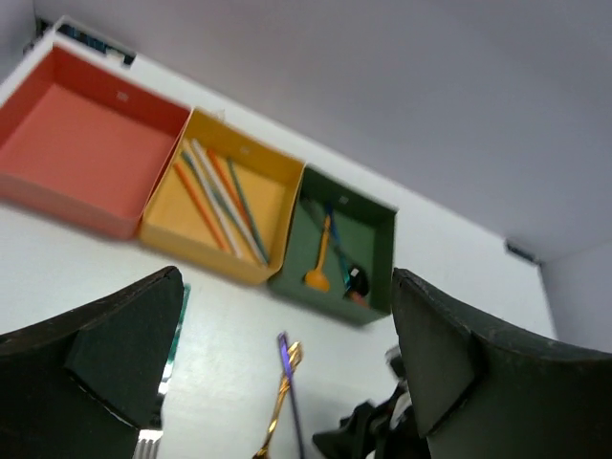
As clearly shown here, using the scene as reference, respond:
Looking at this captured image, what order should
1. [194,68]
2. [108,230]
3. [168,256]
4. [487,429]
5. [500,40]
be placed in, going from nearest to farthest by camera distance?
[487,429] < [108,230] < [168,256] < [500,40] < [194,68]

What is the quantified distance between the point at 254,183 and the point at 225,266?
173 millimetres

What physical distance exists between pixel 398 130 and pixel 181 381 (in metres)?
0.535

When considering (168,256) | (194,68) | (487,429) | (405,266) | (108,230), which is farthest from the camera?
(405,266)

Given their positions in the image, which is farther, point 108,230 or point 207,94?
point 207,94

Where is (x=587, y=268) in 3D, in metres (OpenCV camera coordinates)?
(0.676, 0.082, 0.868)

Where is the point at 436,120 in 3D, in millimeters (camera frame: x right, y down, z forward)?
(239, -195, 650)

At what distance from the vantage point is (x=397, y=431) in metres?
0.352

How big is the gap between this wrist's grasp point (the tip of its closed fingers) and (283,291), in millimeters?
383

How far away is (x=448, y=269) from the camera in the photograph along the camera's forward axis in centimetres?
74.4

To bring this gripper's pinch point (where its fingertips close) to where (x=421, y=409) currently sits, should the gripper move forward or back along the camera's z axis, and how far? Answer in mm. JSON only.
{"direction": "back", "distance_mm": 38}

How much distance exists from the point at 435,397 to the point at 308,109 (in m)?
0.623

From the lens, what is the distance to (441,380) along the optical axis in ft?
0.315

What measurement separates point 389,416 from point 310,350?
0.183 meters

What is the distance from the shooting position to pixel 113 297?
0.107 metres

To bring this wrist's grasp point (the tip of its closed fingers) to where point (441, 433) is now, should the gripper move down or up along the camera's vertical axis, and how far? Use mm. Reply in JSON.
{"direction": "down", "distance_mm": 35}

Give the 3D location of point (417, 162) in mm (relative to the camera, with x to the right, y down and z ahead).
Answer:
(232, -139, 733)

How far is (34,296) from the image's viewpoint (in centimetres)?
39.7

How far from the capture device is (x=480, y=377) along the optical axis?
75 millimetres

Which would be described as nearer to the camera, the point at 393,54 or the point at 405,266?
the point at 393,54

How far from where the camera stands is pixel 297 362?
503 millimetres

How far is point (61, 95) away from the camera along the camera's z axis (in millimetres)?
513

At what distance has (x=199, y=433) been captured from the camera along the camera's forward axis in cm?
41.3

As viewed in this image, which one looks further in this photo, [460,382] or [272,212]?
[272,212]

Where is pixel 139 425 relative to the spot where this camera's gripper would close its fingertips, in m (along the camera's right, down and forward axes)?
(-0.042, 0.040, -0.039)

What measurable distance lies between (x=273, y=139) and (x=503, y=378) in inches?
25.28

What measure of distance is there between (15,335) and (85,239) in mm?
414
